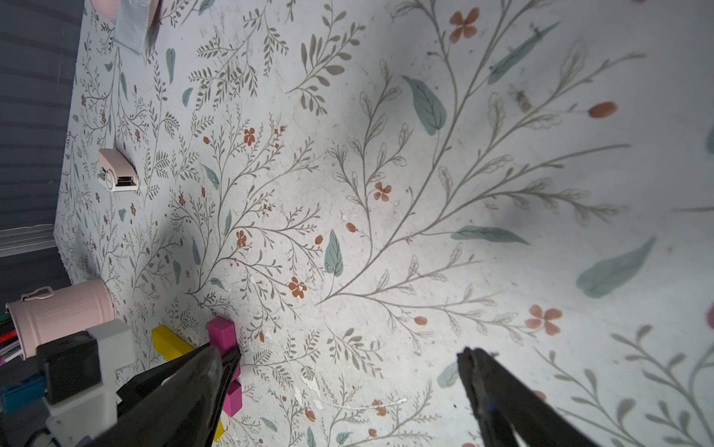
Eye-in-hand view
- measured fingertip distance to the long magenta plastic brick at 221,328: 222 mm.
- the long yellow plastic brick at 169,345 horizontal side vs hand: Left.
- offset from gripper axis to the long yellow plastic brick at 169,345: 242 mm left, 204 mm down.
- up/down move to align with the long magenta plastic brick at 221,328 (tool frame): 125 mm down.
